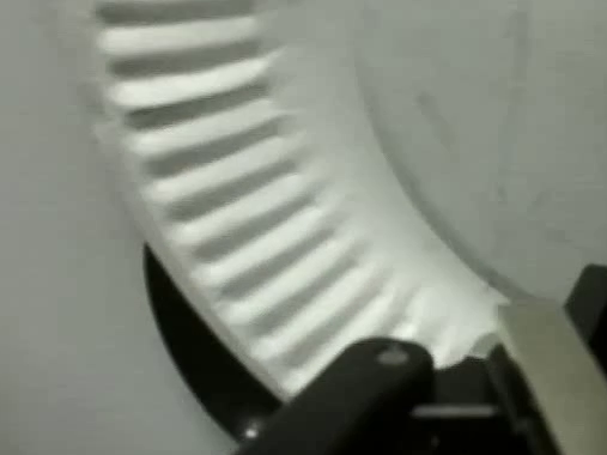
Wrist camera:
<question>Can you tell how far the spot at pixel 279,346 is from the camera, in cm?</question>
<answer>17</answer>
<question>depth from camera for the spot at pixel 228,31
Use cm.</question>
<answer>15</answer>
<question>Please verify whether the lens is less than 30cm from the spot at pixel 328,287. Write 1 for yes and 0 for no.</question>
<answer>1</answer>
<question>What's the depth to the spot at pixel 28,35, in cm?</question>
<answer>17</answer>
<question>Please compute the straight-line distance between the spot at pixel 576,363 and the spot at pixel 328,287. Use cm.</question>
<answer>7</answer>
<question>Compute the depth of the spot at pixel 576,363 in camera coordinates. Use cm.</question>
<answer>11</answer>
